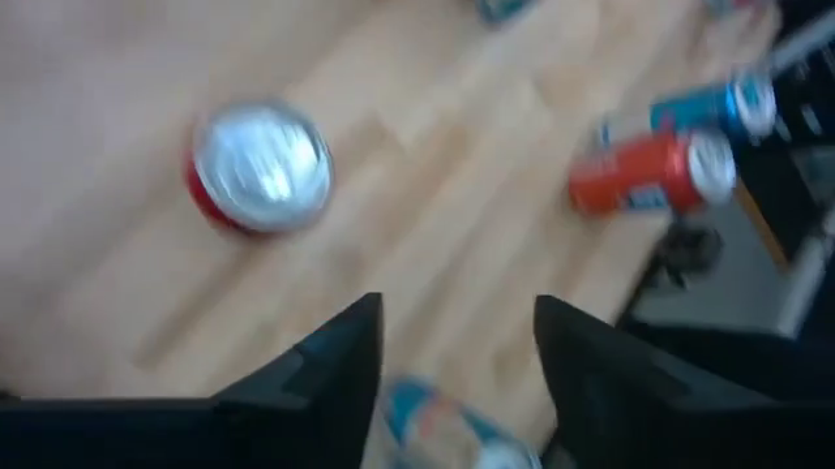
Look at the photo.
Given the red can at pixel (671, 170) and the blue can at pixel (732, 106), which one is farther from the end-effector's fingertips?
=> blue can
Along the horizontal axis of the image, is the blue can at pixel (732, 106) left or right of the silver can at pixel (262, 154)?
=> right
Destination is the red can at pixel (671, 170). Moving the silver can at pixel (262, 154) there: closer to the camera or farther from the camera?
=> farther
